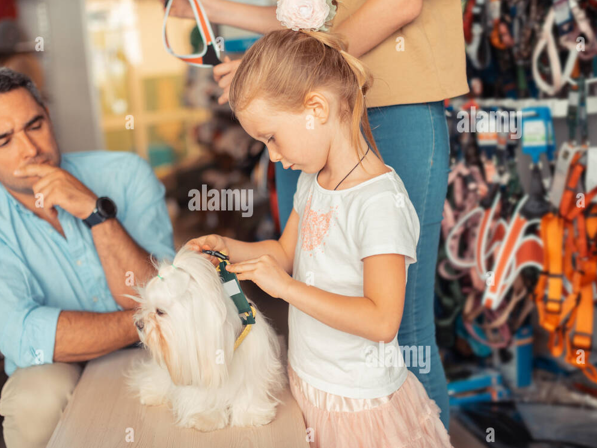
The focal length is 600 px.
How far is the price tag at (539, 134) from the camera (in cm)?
259.6
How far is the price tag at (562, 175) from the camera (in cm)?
252.3
